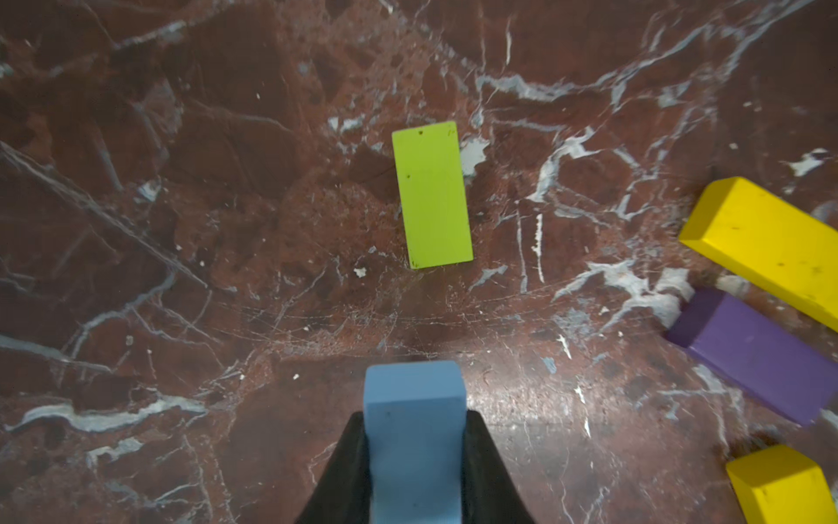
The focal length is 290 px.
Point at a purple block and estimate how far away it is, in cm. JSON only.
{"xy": [743, 346], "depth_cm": 13.0}
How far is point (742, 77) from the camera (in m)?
0.14
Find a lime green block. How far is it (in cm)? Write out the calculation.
Location: (426, 148)
Edge pixels: (401, 199), (464, 191)
Size in pixels = sqrt((464 - 401)^2 + (199 - 191)^2) = 64 px
True size ≈ 2.9 cm
Distance from the camera = focal length * true size / size in pixels = 290 * 2.9 / 64 = 13.1 cm
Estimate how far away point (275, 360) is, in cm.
16.0
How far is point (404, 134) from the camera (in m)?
0.13
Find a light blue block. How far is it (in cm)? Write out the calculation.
Location: (414, 395)
Edge pixels: (369, 442), (462, 442)
Size in pixels = 462 - 369 = 93 px
True size ≈ 2.6 cm
Distance from the camera = focal length * true size / size in pixels = 290 * 2.6 / 93 = 8.1 cm
